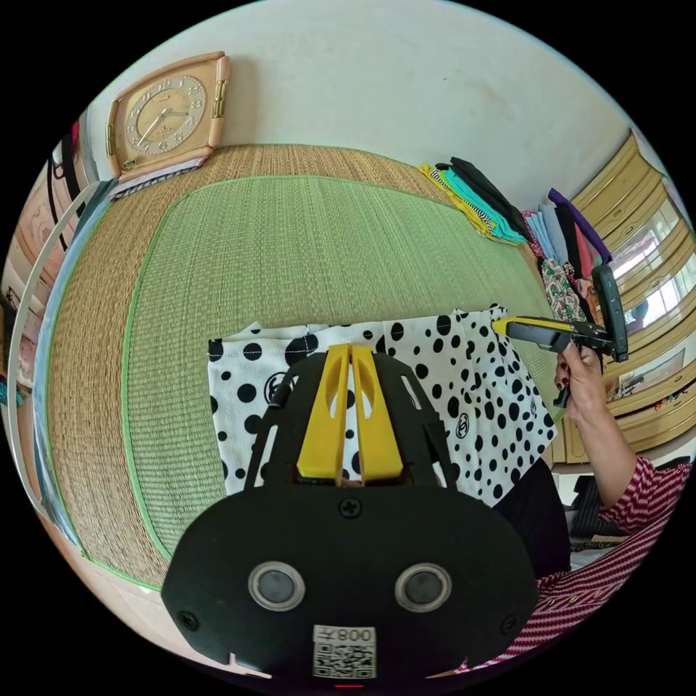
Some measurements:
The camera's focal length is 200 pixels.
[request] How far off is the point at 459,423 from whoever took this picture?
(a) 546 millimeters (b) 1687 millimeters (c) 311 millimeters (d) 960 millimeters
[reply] c
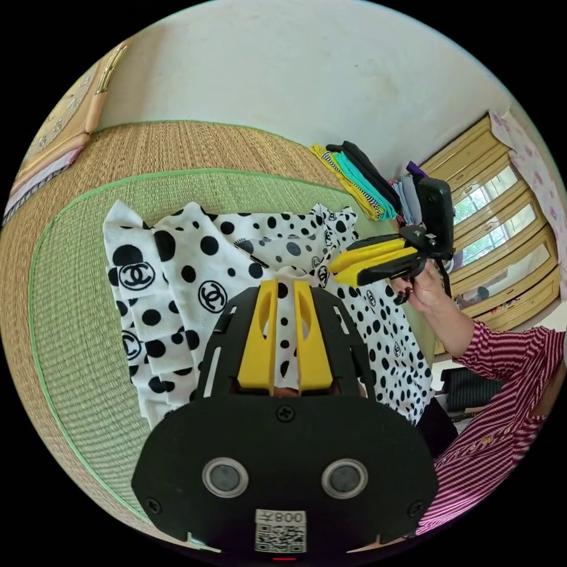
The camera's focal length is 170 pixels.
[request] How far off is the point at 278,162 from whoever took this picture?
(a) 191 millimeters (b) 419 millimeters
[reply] b
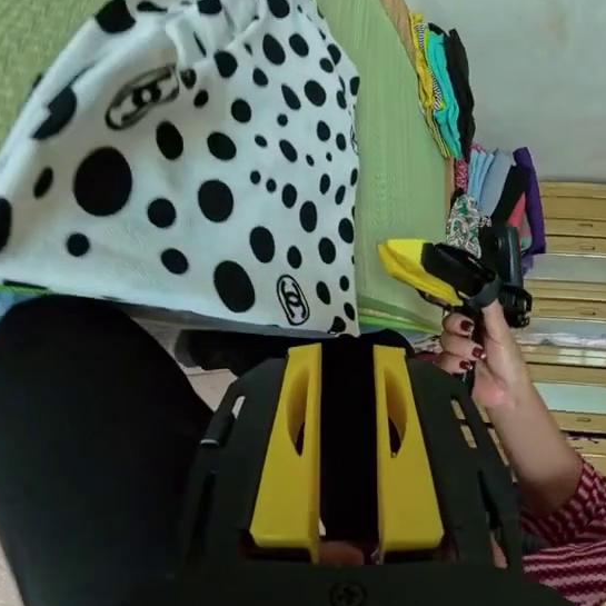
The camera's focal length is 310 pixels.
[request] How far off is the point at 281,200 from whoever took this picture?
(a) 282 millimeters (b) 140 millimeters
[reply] a
